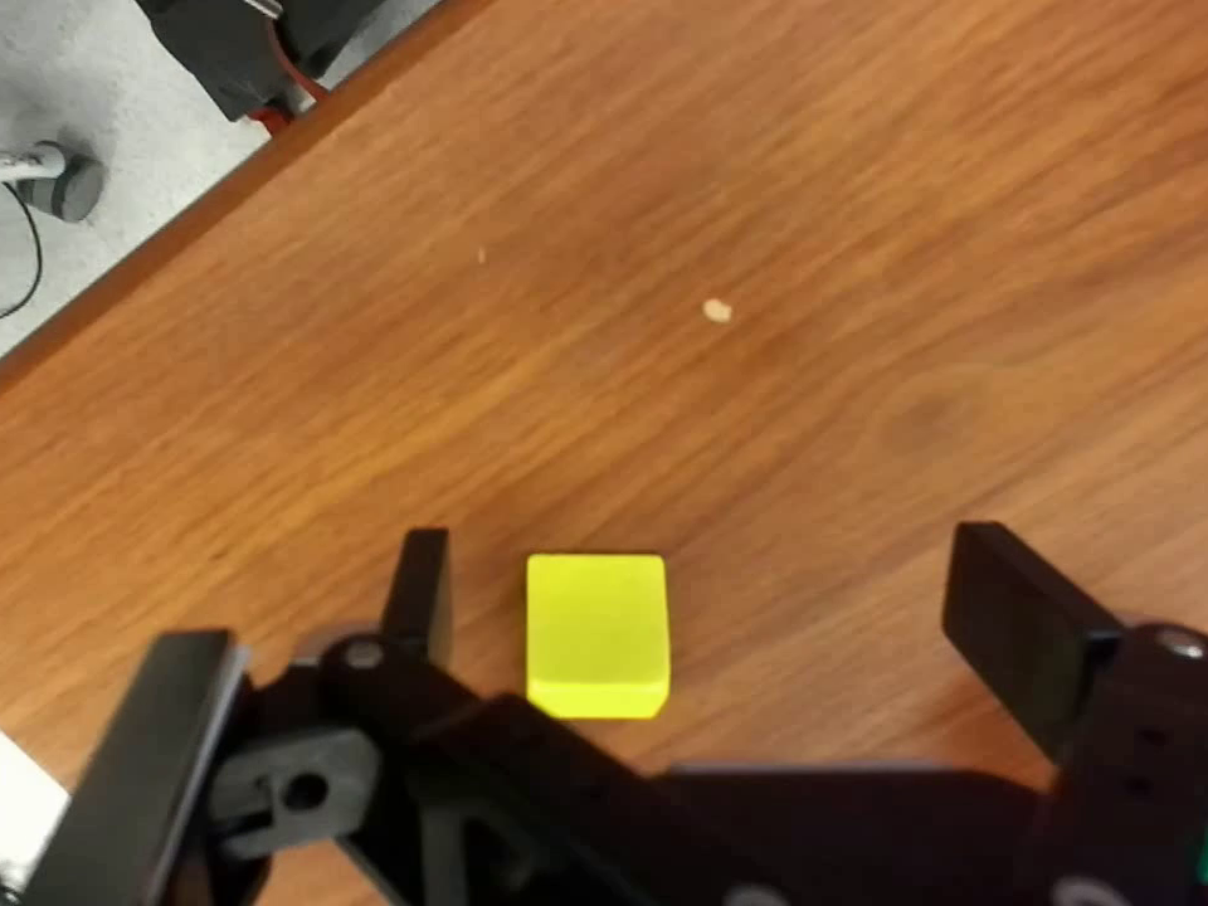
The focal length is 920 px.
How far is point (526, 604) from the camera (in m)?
0.210
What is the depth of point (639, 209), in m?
0.181
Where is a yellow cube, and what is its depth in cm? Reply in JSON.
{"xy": [597, 593], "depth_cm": 20.1}
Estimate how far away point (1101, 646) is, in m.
0.123
